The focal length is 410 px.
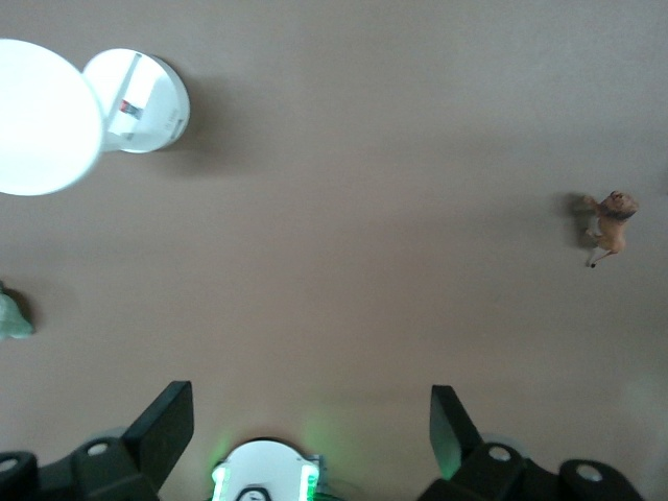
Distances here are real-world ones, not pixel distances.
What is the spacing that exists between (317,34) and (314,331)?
414 millimetres

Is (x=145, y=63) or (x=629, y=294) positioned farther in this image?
(x=629, y=294)

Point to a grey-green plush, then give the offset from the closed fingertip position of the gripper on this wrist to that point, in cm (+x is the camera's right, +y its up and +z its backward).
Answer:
[12, 318], offset (-46.8, -3.2, -42.6)

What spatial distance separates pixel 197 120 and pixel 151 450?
0.481 metres

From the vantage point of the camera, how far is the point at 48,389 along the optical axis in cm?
67.0

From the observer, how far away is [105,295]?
0.608 metres

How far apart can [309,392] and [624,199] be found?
53.3 cm

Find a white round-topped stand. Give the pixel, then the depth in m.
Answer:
(38, 114), 0.311 m

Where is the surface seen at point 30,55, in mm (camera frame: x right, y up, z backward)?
(-233, 151, -305)

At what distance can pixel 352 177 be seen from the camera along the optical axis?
0.551m

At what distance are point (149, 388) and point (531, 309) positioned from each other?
2.079ft

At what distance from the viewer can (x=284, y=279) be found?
60.2 centimetres

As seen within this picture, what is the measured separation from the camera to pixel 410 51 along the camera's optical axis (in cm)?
49.7

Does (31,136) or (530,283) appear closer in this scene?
(31,136)

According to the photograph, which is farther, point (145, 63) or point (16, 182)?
point (145, 63)

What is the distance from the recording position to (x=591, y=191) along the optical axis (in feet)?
1.851

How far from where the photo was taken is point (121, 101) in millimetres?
486

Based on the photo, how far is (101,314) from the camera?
0.620 metres

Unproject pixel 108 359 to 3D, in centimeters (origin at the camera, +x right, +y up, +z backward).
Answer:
(-37.1, -16.9, -64.9)
